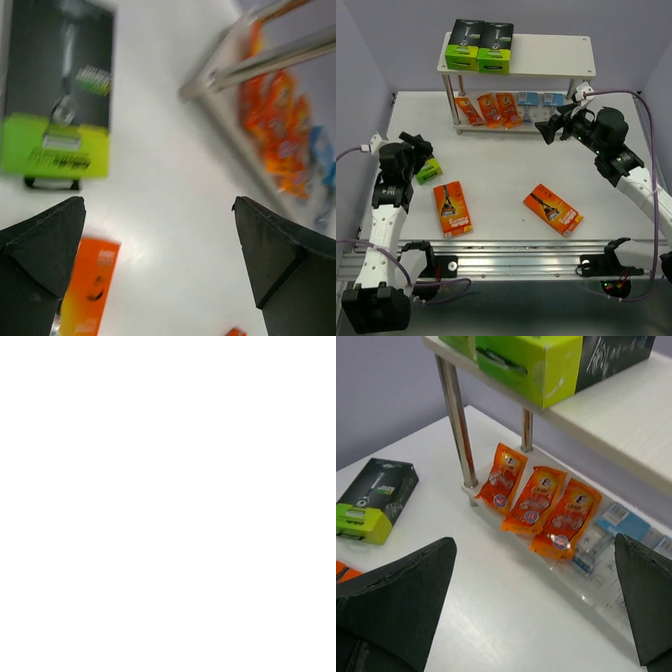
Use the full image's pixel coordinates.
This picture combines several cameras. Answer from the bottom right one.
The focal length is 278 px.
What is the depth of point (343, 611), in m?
0.067
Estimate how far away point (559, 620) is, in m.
0.467
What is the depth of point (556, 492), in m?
0.543
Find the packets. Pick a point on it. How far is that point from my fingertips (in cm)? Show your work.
Where the fingertips would meet: at (534, 541), depth ≈ 14.9 cm
Packets: at (539, 501), depth ≈ 52.7 cm
Forward = object depth - fingertip depth = 52.7 - 14.9 = 37.8 cm
Right of the fingertips ≈ -0.4 cm
Down from the fingertips ≈ -2.9 cm
Total distance = sqrt(forward^2 + right^2 + down^2) = sqrt(37.8^2 + (-0.4)^2 + (-2.9)^2) = 37.9 cm
